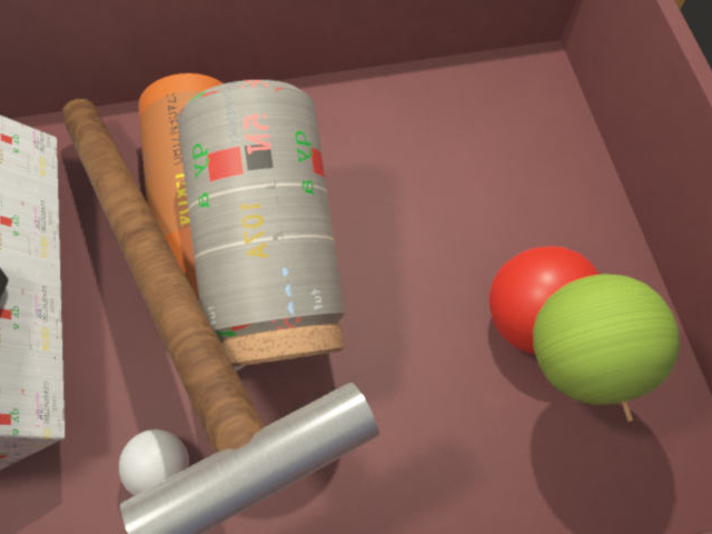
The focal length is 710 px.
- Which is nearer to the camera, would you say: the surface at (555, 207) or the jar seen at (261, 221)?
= jar seen at (261, 221)
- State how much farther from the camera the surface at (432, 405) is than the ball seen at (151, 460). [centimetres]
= 6.0
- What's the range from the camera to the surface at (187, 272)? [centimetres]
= 41.8
